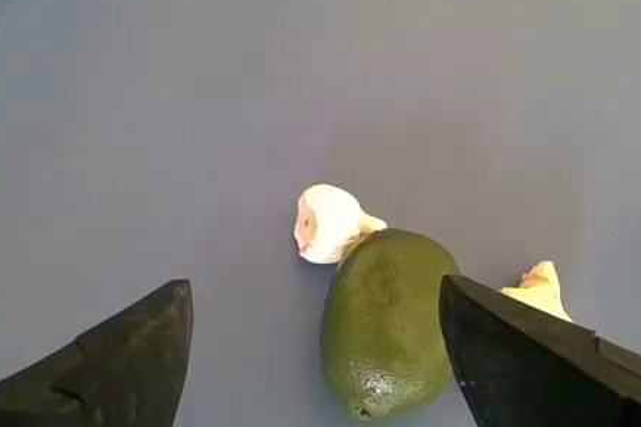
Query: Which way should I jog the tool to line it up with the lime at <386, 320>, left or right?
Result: right
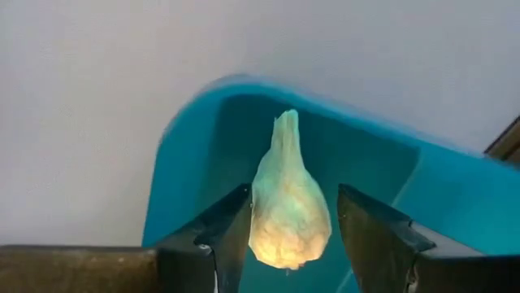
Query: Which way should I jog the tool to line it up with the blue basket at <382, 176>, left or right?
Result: right
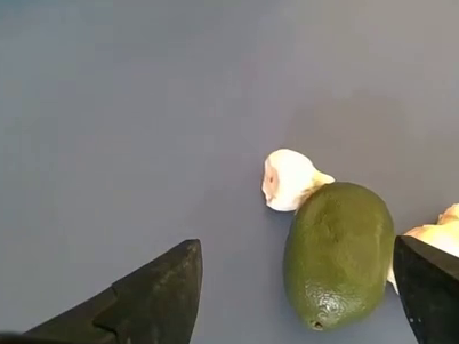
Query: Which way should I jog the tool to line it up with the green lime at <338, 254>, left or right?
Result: right
